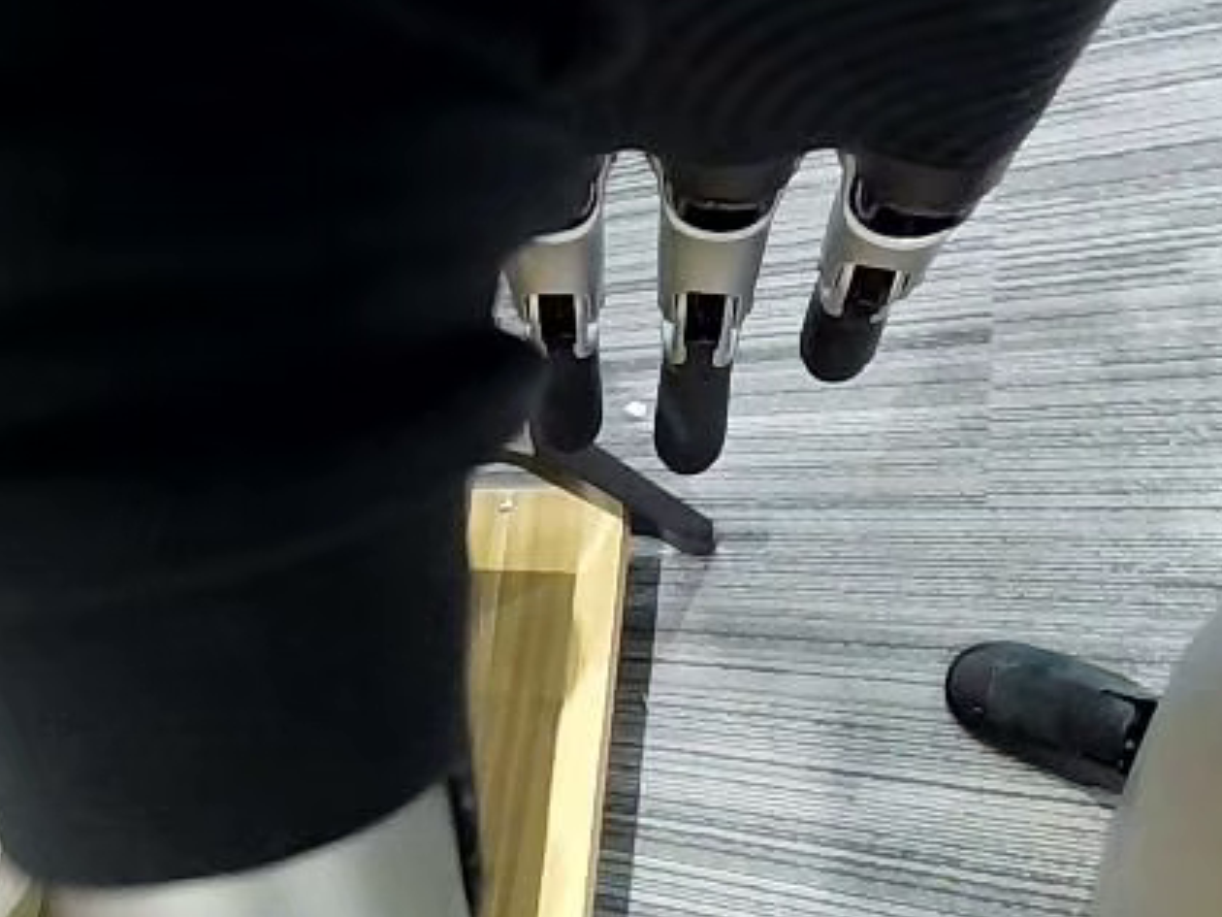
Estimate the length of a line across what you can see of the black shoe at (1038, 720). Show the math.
True span ≈ 6.6 cm
Endpoints: (1022, 761), (1066, 656)
Apparent span = sqrt((1066 - 1022)^2 + (761 - 656)^2) = 114 px
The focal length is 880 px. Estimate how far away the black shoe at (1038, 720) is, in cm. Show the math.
Distance = focal length * true span / apparent span = 880 * 6.6 / 114 = 50.9 cm
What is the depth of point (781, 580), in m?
0.601
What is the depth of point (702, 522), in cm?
60.3
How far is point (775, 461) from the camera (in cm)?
62.0
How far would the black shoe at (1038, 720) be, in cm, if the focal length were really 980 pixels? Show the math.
Distance = focal length * true span / apparent span = 980 * 6.6 / 114 = 56.7 cm
